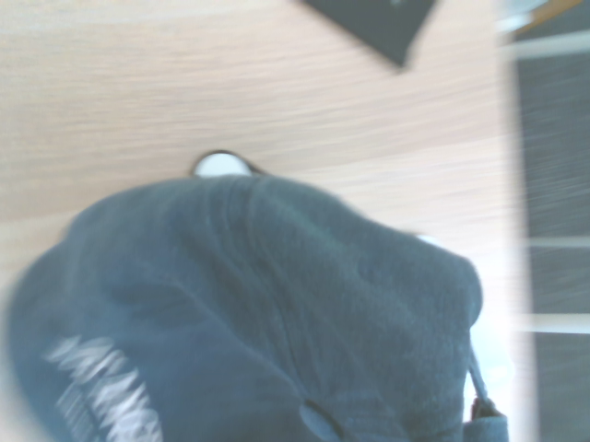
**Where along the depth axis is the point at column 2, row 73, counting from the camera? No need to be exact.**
Roughly 309 mm

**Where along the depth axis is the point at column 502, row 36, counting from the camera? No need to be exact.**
Roughly 361 mm

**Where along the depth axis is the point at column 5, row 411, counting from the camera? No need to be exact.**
Roughly 314 mm

